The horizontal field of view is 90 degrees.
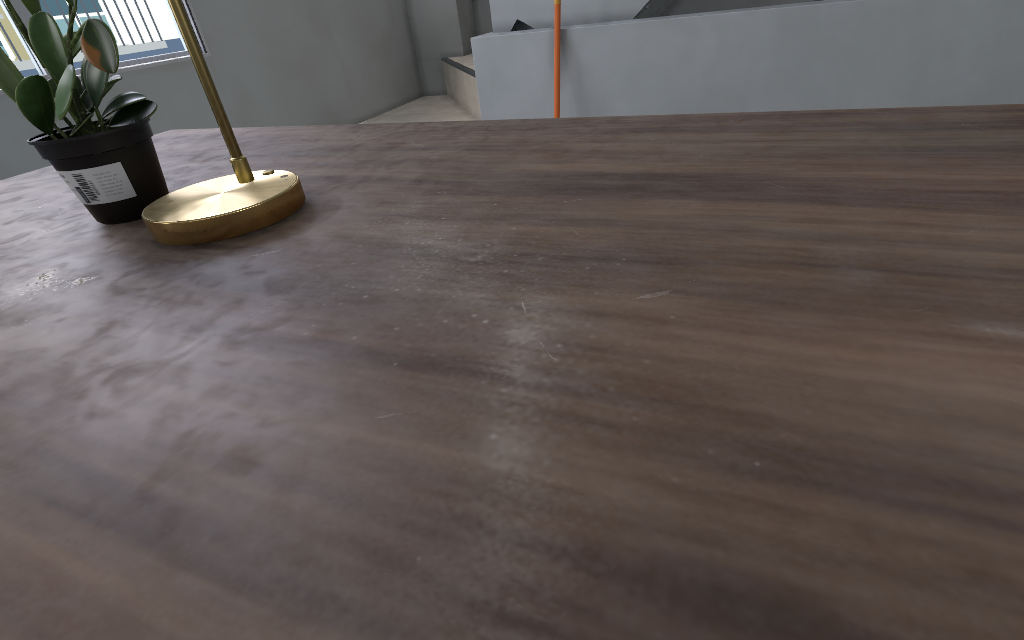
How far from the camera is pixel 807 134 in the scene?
0.49m

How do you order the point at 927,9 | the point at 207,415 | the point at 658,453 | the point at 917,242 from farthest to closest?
the point at 927,9
the point at 917,242
the point at 207,415
the point at 658,453

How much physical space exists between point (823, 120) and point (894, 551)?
19.77 inches

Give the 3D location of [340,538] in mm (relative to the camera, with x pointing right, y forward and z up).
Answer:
(-58, 172, -73)

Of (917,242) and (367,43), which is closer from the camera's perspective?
(917,242)

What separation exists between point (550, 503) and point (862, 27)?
73.40 inches

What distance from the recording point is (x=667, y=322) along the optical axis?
255 millimetres

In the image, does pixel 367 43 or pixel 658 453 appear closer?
pixel 658 453

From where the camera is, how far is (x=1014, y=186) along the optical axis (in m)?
0.34

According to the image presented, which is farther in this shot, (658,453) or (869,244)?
(869,244)

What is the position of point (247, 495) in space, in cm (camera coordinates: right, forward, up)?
(-9.9, 19.2, -6.6)

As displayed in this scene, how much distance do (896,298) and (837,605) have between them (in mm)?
175

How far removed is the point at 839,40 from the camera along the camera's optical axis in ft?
4.93

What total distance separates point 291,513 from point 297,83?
8.549 ft

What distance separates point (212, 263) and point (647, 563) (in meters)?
0.37

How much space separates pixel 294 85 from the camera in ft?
7.63

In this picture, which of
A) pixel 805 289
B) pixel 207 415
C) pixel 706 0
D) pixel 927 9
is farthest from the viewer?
pixel 706 0

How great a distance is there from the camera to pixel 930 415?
0.19 metres

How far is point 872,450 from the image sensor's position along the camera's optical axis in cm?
17.8

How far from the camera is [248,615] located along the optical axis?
0.15m

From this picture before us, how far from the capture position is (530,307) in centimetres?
28.2

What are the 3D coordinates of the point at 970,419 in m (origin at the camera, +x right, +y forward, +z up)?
(0.165, 0.184, -0.036)

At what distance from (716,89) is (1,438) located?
1899 millimetres
